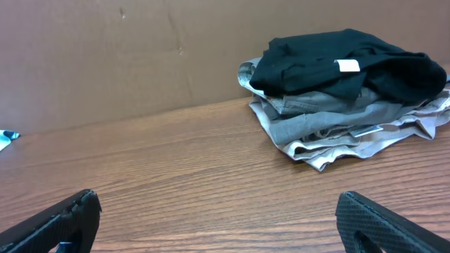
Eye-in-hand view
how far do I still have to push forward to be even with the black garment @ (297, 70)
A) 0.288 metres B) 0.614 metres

A)

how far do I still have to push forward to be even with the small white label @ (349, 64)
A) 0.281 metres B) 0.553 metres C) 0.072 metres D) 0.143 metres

A)

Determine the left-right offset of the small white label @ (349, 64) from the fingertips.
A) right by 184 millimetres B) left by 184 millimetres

A)

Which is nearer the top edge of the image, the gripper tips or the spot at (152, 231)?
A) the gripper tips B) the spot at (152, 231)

A)

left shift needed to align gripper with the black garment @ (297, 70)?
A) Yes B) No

B)

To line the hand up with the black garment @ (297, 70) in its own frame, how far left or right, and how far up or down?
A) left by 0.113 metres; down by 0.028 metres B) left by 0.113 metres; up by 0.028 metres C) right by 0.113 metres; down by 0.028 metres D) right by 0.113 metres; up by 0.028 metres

C)

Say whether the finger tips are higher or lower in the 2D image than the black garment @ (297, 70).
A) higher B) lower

B)

